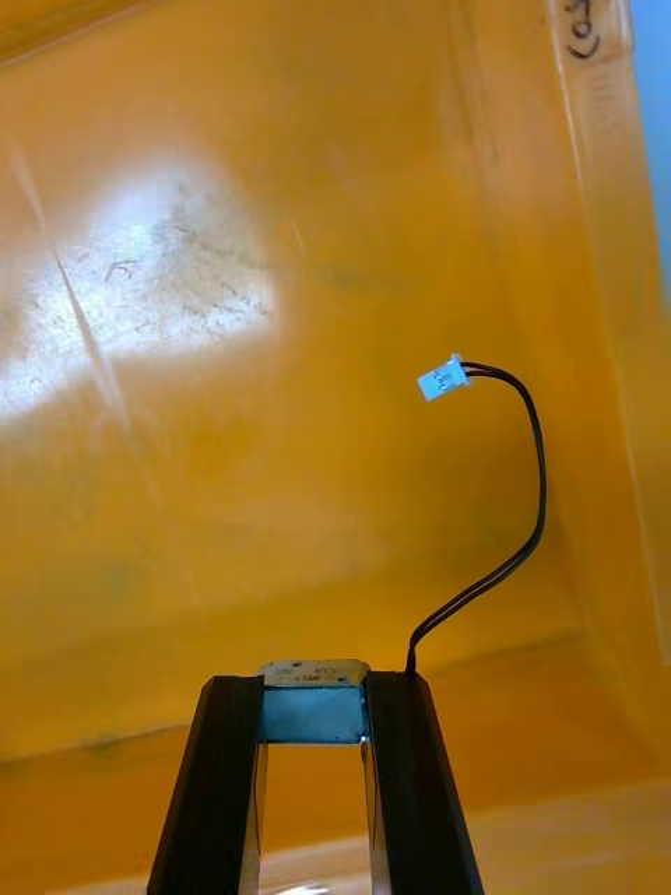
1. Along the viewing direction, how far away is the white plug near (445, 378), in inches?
7.9 inches
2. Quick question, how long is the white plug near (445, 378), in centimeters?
1.8 centimeters
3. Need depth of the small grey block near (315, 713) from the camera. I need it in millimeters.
99 millimeters
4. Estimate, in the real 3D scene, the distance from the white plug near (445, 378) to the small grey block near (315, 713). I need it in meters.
0.134 meters
